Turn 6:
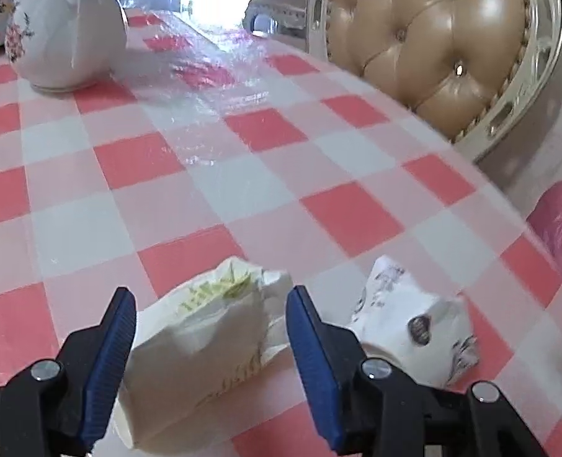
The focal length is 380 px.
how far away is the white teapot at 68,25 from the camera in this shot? The white teapot at 68,25 appears at a camera distance of 25.3cm.
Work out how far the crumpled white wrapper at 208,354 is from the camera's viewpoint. The image puts the crumpled white wrapper at 208,354 at a depth of 13.0cm.
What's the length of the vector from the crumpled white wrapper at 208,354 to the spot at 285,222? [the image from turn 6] A string stretched from the crumpled white wrapper at 208,354 to the spot at 285,222 would measure 12.6cm.
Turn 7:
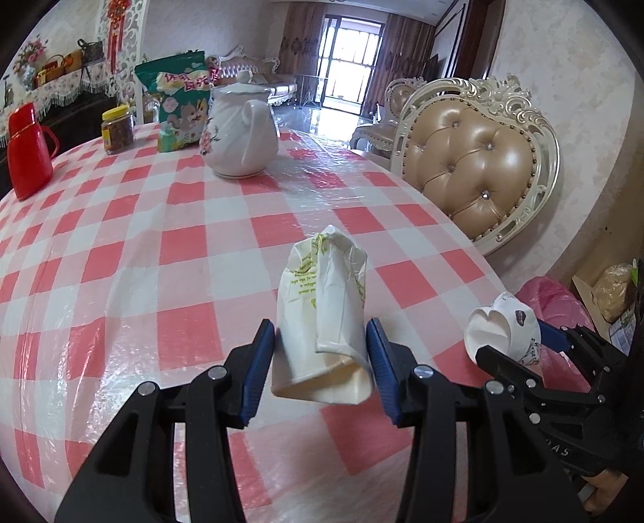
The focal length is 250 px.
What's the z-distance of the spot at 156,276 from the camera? The spot at 156,276 has a depth from the camera of 20.7cm.
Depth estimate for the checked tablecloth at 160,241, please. From where the picture was taken, the checked tablecloth at 160,241 is about 23.9cm away.
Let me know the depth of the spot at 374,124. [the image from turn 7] The spot at 374,124 is at a depth of 204.6cm.
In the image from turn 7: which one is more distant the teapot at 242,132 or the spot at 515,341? Of the teapot at 242,132 and the spot at 515,341, the one farther from the camera is the teapot at 242,132.
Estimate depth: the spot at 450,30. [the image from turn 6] The range from the camera to the spot at 450,30 is 49.6cm.
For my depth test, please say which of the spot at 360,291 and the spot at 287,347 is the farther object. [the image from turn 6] Looking at the spot at 360,291 and the spot at 287,347, the one further back is the spot at 360,291.
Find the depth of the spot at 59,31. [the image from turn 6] Relative to the camera, the spot at 59,31 sits at a depth of 25.4cm.
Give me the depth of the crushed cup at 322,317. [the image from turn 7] The crushed cup at 322,317 has a depth from the camera of 10.1cm.
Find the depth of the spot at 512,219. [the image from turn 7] The distance between the camera and the spot at 512,219 comes out to 44.2cm.
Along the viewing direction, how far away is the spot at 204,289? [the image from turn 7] Judging by eye, the spot at 204,289 is 21.0cm from the camera.
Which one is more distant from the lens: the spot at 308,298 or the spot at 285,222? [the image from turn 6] Comparing the spot at 308,298 with the spot at 285,222, the object at greater depth is the spot at 285,222.
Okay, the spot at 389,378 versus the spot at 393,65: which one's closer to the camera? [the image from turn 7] Out of the spot at 389,378 and the spot at 393,65, closest to the camera is the spot at 389,378.
